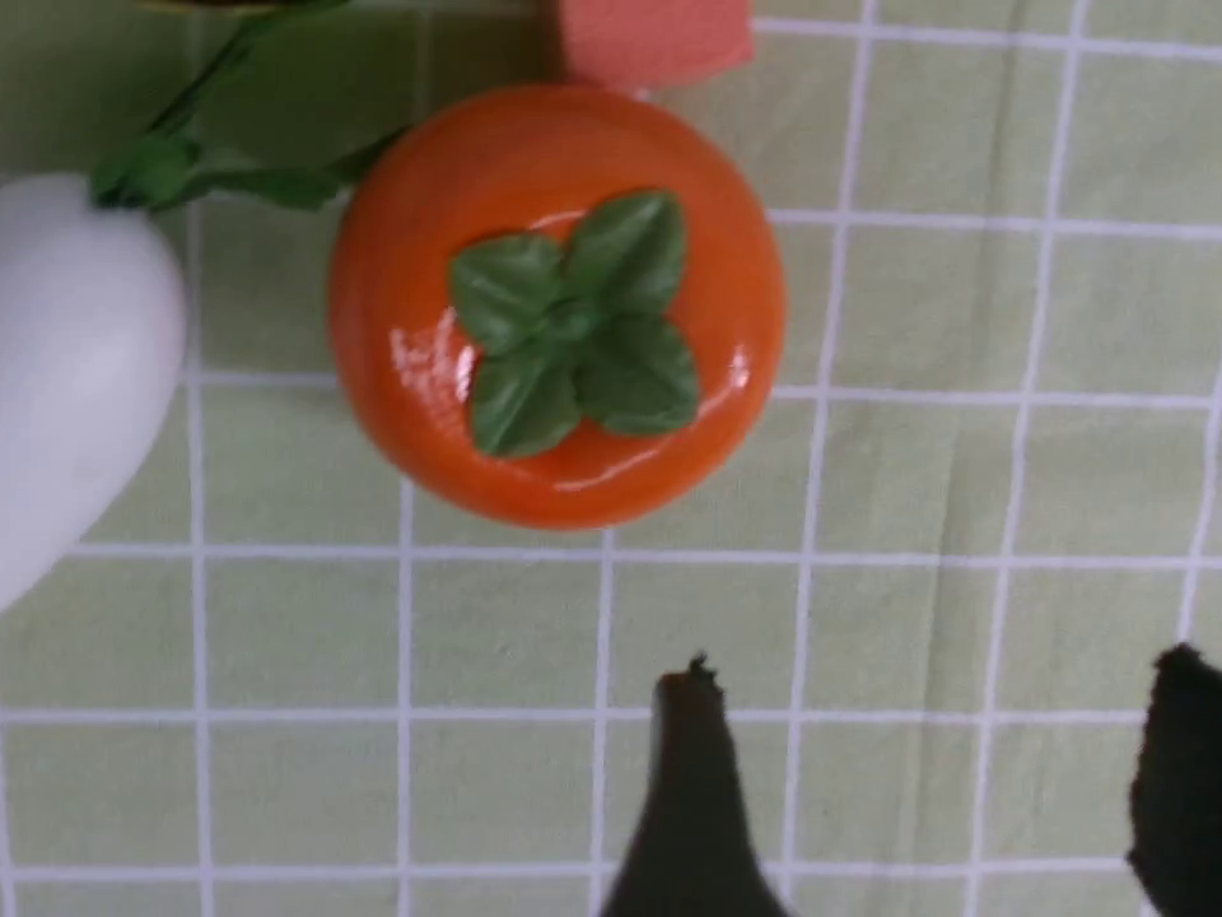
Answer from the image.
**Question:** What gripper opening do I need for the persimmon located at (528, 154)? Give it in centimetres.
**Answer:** around 8.4 centimetres

